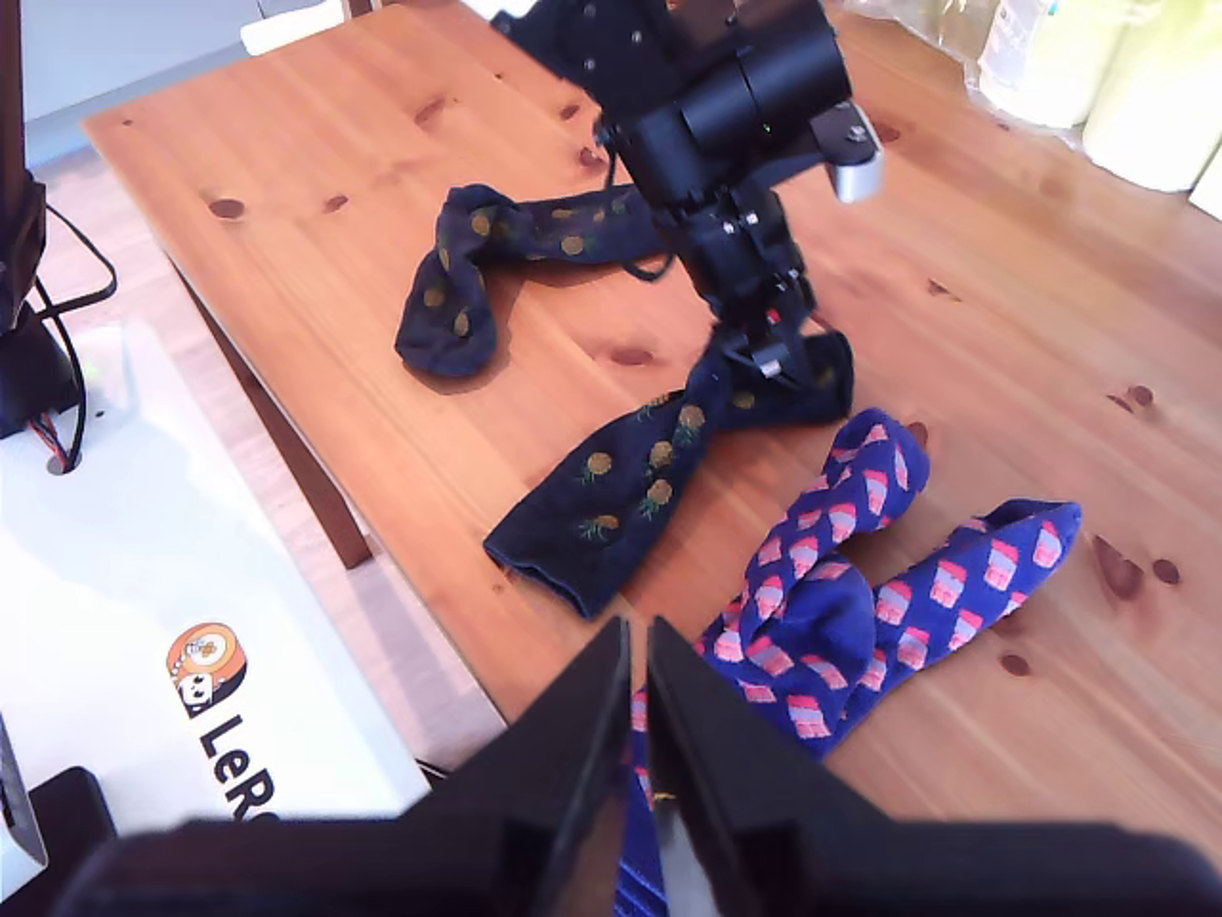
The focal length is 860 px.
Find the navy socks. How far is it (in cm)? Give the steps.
Position in the image: (499, 251)
Edge pixels: (402, 320), (618, 185)
Size in pixels = sqrt((618 - 402)^2 + (320 - 185)^2) = 255 px
True size: about 18.7 cm
Depth = focal length * true size / size in pixels = 860 * 18.7 / 255 = 63.1 cm
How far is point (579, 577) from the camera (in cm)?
46.1
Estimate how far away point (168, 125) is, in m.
0.749
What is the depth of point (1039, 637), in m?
0.454
